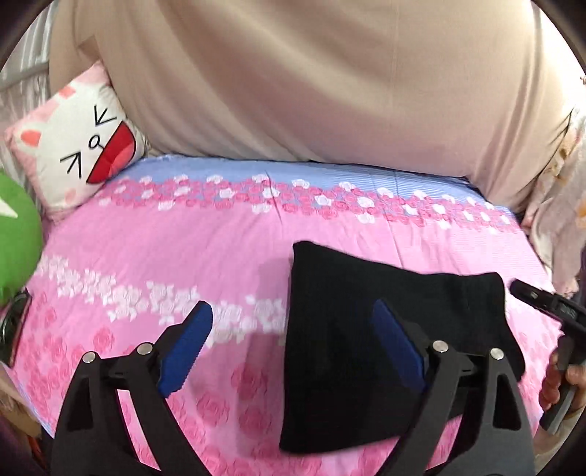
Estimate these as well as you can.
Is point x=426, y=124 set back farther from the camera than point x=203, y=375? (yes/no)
Yes

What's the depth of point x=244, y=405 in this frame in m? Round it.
0.17m

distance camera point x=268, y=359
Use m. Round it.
0.21m

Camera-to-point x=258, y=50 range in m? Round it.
0.29m

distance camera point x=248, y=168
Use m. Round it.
0.52m

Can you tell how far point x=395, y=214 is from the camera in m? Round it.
0.42m

